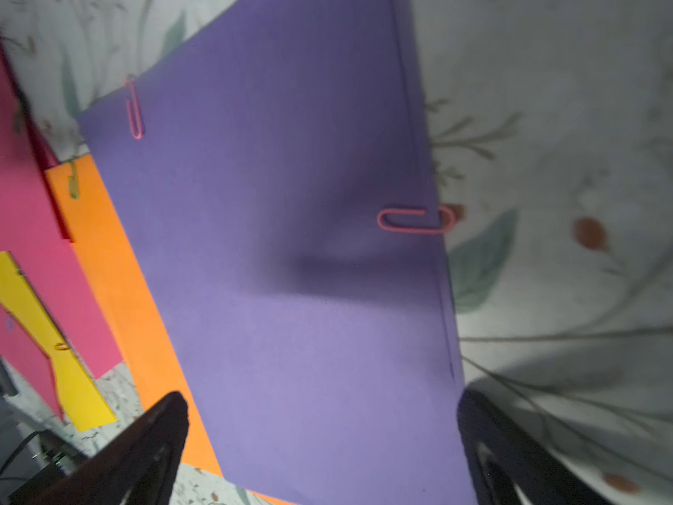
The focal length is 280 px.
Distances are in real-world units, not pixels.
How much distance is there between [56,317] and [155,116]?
0.781ft

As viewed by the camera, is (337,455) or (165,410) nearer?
(165,410)

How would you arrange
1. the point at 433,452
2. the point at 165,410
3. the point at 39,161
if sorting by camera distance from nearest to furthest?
the point at 165,410
the point at 433,452
the point at 39,161

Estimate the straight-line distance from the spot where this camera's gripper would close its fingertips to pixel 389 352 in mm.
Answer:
28

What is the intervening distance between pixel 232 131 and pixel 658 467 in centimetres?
15.7

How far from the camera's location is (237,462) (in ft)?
0.602

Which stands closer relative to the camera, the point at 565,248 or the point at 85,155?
the point at 565,248

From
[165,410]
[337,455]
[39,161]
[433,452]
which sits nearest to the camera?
[165,410]

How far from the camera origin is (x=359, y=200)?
9.0 centimetres

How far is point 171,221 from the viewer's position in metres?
0.133

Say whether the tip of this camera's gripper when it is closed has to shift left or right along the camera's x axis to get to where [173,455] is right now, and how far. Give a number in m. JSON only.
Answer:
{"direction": "left", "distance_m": 0.048}

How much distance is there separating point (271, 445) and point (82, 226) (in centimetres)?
16.9

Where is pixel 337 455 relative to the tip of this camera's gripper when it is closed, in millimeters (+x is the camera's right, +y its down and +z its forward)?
(3, 41, 41)

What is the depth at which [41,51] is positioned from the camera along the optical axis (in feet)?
0.441

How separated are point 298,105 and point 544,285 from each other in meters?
0.085

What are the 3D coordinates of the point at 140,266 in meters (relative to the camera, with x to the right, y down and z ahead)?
(-0.113, 0.007, 0.158)

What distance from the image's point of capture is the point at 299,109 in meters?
0.088

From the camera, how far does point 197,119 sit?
107mm

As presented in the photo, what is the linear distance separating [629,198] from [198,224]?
14.1cm

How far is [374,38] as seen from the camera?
73 mm

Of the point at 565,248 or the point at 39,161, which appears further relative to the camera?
the point at 39,161

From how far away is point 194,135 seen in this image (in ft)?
0.359

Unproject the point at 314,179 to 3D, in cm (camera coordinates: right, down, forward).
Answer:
(-0.8, -2.3, 9.4)

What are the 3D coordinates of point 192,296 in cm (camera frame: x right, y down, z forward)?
(-7.6, 2.1, 14.6)

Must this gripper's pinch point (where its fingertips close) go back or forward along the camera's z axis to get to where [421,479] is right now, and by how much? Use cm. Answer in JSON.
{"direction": "forward", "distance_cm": 2.2}

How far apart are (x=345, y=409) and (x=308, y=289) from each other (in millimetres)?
54

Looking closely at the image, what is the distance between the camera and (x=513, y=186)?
72mm
